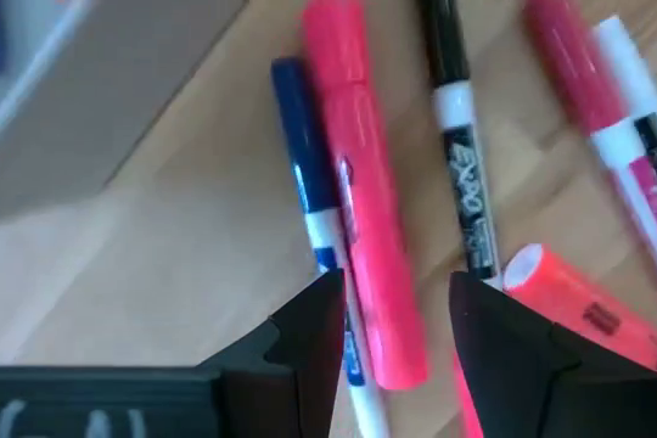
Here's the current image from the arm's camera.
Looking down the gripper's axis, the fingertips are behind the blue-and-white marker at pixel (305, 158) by 0.021 meters.
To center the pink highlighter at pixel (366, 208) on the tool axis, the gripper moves 0.011 meters to the left and 0.020 meters up.
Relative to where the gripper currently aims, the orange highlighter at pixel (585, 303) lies 0.055 meters to the right and 0.008 meters down.
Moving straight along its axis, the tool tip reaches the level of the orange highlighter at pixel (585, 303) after 0.007 meters.
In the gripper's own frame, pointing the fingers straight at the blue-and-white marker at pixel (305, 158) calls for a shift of 0.029 meters to the left and 0.033 meters up.
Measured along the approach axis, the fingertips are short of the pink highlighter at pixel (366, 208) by 0.014 meters.
